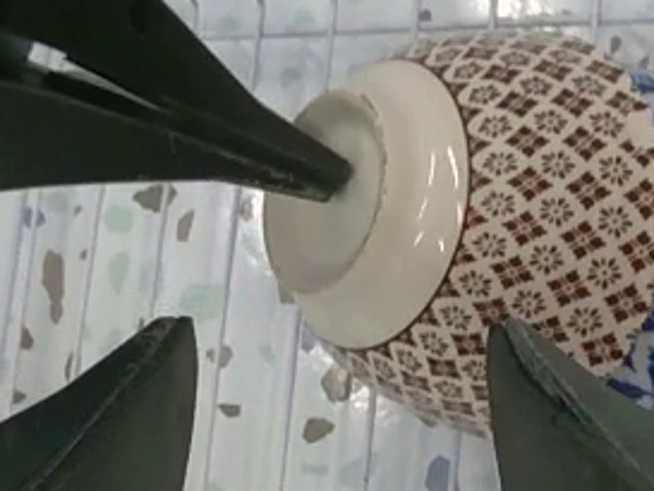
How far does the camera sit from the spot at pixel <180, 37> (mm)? 181 millimeters
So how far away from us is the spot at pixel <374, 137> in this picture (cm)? 22.6 centimeters
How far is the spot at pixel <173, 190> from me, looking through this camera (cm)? 38.1 centimeters
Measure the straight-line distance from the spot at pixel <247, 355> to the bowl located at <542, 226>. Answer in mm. 167 millimeters
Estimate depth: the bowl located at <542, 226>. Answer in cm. 21.4 centimeters
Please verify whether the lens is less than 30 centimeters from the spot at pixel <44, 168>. yes
